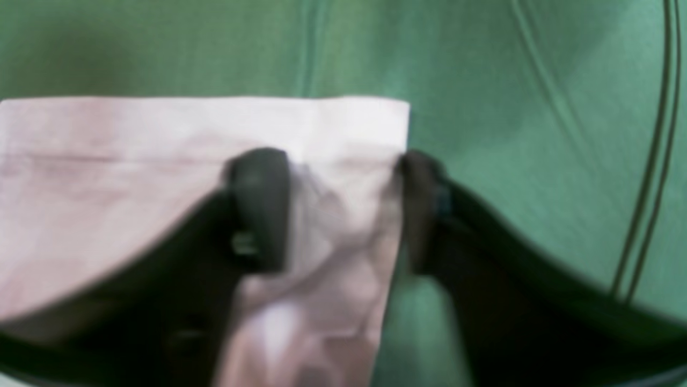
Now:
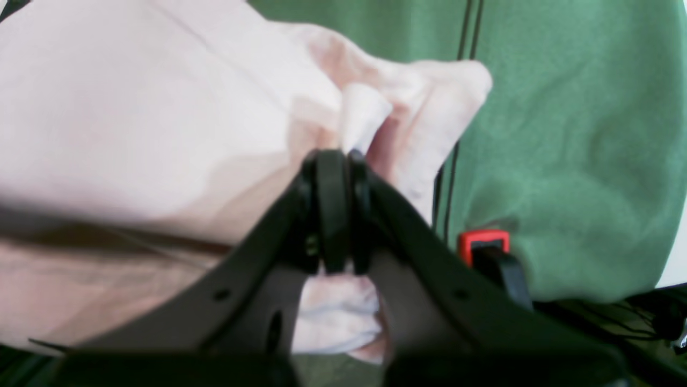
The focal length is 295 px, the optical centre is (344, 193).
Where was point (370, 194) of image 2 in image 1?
on the gripper
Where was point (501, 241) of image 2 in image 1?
out of view
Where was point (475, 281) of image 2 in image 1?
on the gripper
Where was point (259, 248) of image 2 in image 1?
on the gripper
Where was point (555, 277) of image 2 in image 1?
out of view
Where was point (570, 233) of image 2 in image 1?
out of view
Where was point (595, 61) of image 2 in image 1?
out of view
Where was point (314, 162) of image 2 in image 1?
on the gripper
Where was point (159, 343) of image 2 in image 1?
on the gripper
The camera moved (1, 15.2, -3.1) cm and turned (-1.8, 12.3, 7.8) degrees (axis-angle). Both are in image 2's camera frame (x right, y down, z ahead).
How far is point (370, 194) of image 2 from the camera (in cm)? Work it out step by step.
Same point in image 1: it moves with the camera, so can't triangulate
Depth ≈ 9.2 cm
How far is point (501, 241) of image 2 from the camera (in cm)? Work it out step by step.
Same point in image 1: out of view, so can't triangulate
Depth ≈ 17.3 cm
